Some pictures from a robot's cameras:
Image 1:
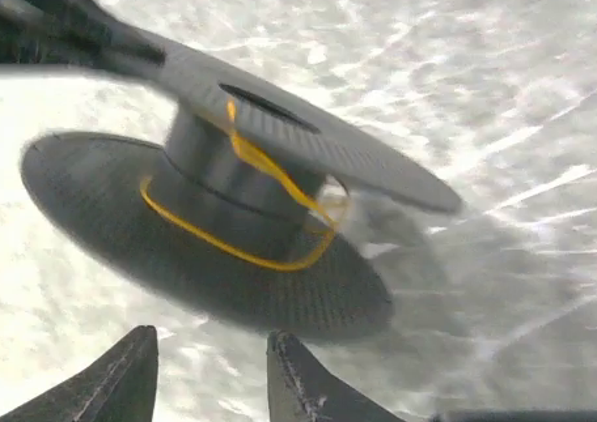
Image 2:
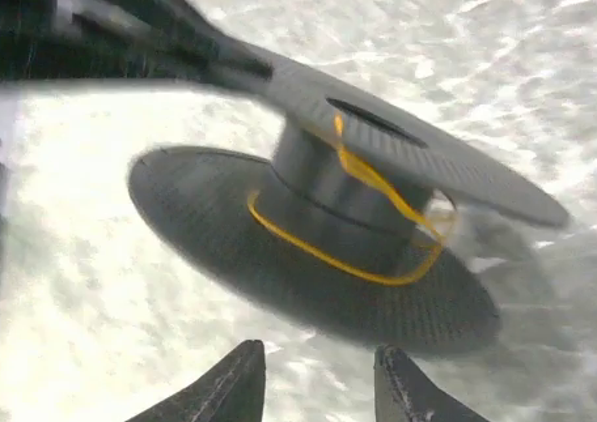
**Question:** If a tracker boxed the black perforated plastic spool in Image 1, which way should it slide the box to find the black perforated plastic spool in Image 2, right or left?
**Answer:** Right

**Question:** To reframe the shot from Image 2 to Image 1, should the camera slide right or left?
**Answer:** Right

